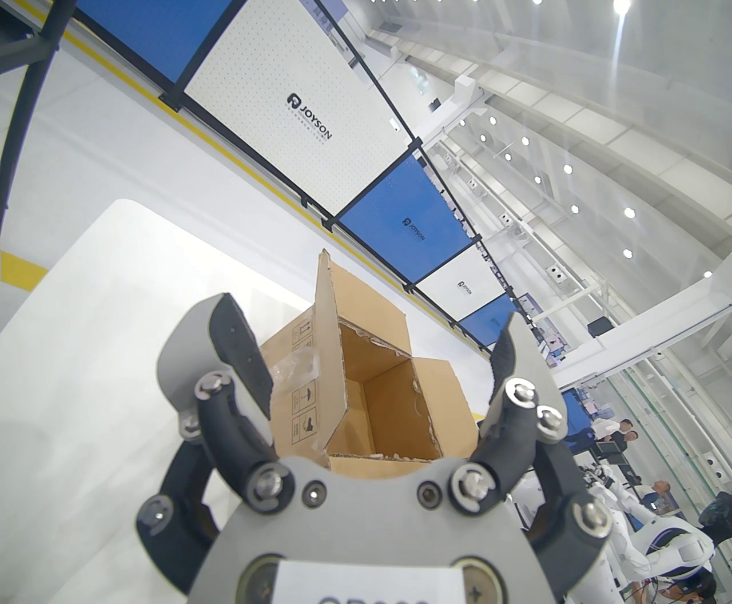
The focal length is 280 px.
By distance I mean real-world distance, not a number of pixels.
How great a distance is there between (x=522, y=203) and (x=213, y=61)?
6860 mm

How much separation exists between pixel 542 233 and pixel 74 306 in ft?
25.311

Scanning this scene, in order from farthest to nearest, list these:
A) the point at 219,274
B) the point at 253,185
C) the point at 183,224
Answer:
the point at 253,185
the point at 183,224
the point at 219,274

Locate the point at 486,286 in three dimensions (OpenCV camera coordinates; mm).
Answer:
(1605, -221, 3797)

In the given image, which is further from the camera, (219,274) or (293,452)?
(219,274)

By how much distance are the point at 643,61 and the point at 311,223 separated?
193.47 inches

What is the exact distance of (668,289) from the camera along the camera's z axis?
4.756 metres

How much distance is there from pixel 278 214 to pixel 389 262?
1.455 m

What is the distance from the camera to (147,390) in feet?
1.114

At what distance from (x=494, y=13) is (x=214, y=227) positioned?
639.6 centimetres

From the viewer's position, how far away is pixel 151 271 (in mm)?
430

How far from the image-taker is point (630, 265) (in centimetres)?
527.0

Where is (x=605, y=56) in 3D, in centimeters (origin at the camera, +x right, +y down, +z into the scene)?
(340.2, -358.2, 350.6)

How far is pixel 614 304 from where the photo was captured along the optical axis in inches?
216.79

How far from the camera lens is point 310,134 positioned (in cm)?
208.4

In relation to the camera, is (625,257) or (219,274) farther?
(625,257)

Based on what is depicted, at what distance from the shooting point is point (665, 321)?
4.483 metres

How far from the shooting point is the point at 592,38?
3448 mm

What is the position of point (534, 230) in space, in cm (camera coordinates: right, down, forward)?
(390.6, -172.3, 645.2)

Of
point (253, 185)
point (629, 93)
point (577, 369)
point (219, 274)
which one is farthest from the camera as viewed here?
point (577, 369)

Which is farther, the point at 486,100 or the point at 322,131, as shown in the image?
the point at 486,100

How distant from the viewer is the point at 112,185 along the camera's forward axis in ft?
3.677

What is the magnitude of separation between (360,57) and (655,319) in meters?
6.259
